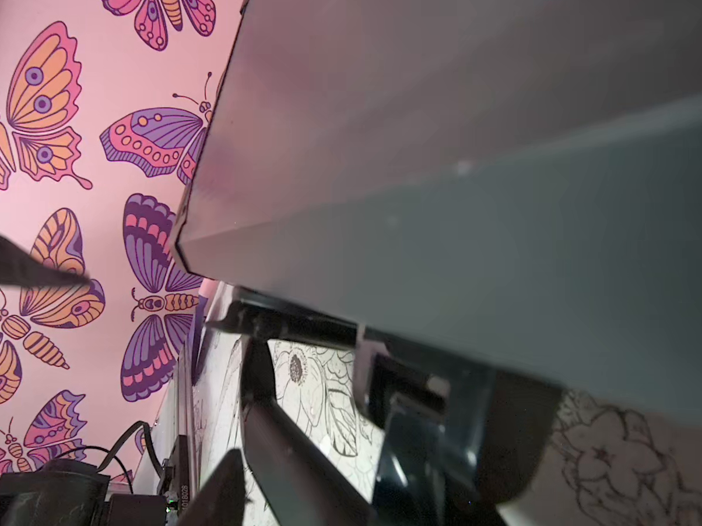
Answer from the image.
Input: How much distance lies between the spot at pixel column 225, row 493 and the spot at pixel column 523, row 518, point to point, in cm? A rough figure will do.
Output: approximately 9 cm
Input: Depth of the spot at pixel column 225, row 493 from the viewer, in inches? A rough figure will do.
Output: approximately 3 in
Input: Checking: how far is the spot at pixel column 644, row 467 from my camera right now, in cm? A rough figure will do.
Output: approximately 10 cm
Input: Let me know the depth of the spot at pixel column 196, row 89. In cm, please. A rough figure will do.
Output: approximately 57 cm
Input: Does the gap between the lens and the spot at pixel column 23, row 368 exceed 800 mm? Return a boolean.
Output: false
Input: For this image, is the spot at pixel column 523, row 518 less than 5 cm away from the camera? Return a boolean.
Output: false
